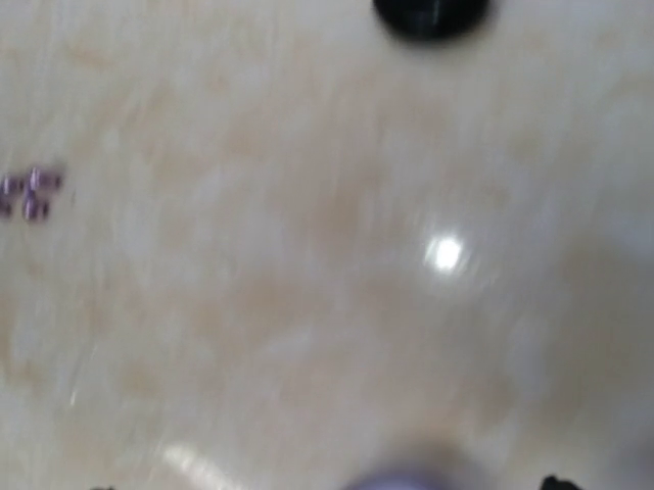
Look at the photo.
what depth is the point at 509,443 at 16.0 centimetres
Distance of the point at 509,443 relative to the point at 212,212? 15.2 centimetres
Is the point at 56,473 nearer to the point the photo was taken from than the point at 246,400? no
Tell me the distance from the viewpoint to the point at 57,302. 25.4 centimetres
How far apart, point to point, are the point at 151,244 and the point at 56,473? 12.6 centimetres
